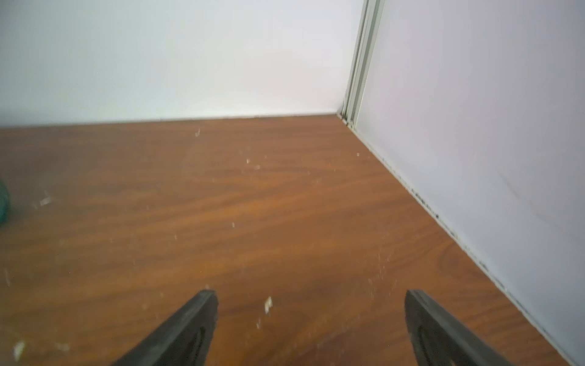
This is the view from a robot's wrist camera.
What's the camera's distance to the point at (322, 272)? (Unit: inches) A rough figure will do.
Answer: 8 in
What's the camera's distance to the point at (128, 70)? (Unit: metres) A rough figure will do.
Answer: 0.36 m
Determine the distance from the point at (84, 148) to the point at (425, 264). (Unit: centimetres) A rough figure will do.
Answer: 52 cm
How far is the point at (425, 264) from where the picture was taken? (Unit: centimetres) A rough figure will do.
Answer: 23 cm
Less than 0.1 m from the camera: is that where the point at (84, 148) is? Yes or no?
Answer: No
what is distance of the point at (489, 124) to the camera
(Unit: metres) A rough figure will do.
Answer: 0.24 m
